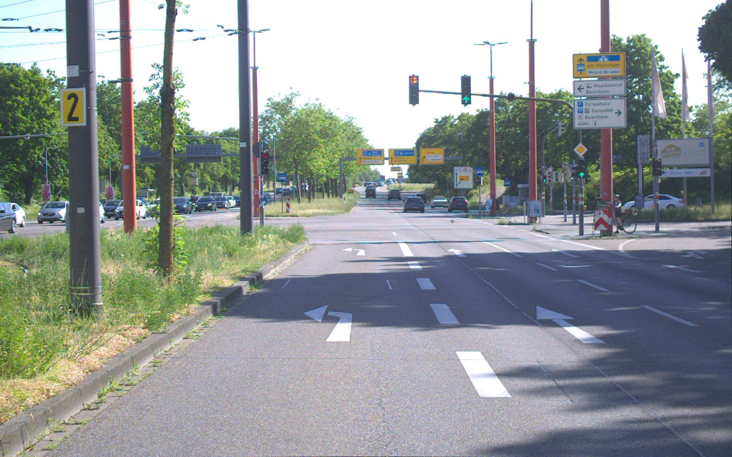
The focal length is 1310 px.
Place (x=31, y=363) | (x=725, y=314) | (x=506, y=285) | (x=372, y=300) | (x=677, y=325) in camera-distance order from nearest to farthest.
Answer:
(x=31, y=363) → (x=677, y=325) → (x=725, y=314) → (x=372, y=300) → (x=506, y=285)

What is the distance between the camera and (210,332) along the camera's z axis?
15.0 meters

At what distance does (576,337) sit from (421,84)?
3603 cm

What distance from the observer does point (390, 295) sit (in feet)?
68.5

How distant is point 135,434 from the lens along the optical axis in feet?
28.1

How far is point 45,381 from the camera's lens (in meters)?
9.06

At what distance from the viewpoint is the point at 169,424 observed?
883 cm

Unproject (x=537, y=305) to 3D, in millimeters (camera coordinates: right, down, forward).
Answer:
(2556, 1199, 19154)

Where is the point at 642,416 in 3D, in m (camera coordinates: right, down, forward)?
(2.04, 1.40, 9.56)

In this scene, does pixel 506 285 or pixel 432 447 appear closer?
pixel 432 447

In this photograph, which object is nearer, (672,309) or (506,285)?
(672,309)

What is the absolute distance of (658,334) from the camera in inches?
603

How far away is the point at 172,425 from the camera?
28.9ft

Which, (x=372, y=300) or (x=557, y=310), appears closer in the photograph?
(x=557, y=310)

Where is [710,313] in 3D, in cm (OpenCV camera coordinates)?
(485, 125, 1826)

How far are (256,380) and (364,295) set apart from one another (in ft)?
32.3

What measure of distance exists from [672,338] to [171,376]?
6304mm

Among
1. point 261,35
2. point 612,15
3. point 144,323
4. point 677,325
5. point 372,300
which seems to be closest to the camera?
point 144,323

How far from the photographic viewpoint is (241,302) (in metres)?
19.0

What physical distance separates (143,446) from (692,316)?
11.2 metres

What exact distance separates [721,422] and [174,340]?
5946 millimetres

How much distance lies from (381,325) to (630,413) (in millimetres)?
6689

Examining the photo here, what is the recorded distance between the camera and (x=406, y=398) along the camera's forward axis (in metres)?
10.1
